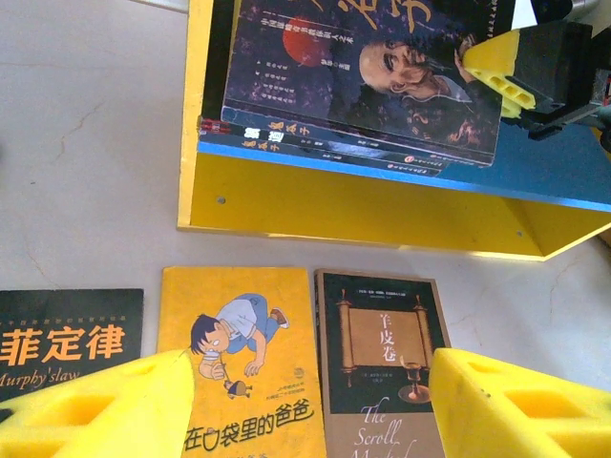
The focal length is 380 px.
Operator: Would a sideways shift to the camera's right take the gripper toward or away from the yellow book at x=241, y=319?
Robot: away from
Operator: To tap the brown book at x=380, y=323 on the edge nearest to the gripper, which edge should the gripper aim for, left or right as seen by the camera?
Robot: left
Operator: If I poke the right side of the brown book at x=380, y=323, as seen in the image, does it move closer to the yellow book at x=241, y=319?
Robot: yes
